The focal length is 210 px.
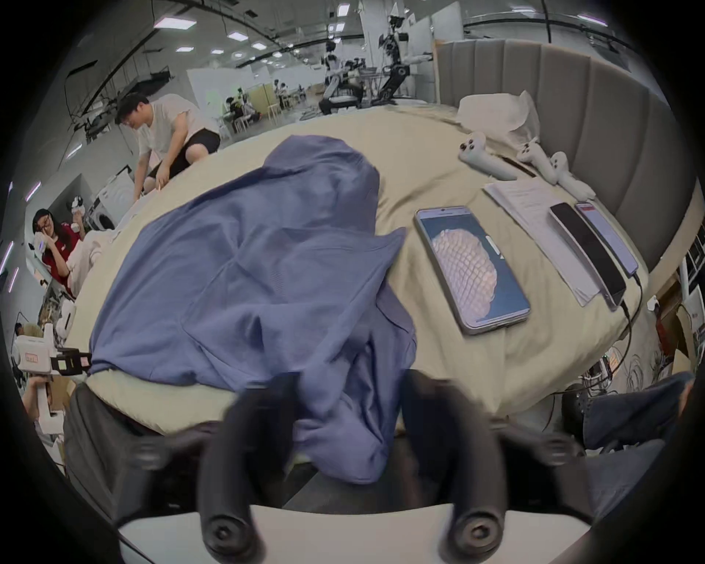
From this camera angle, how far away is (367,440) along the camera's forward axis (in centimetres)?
12.5

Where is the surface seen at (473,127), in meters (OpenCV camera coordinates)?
(0.321, -0.412, 0.393)

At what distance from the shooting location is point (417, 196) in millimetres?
251

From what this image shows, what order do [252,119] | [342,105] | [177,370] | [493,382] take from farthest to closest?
1. [252,119]
2. [342,105]
3. [177,370]
4. [493,382]

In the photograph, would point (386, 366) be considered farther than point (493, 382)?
Yes

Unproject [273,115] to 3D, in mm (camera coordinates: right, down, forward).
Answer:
(-2257, -4714, 4387)

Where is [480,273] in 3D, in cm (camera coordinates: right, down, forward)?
(11.5, -0.8, 16.6)

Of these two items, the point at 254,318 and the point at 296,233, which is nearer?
the point at 254,318

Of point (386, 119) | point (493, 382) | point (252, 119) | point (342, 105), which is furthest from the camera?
point (252, 119)

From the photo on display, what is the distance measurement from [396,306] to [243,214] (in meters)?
0.276

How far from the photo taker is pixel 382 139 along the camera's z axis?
16.06 inches

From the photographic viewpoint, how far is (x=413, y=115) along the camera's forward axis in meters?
0.559

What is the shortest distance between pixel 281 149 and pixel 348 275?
36.7cm

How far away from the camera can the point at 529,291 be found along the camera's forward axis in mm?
150

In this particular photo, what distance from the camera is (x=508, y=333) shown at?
0.439ft

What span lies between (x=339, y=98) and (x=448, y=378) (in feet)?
13.818

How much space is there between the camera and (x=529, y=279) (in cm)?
15.7

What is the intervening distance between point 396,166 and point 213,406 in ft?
1.306

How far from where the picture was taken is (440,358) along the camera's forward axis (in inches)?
5.31

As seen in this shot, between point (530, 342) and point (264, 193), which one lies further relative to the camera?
point (264, 193)

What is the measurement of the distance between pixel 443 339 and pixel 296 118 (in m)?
5.206

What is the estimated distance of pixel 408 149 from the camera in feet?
1.159

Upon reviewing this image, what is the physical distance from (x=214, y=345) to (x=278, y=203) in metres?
0.217
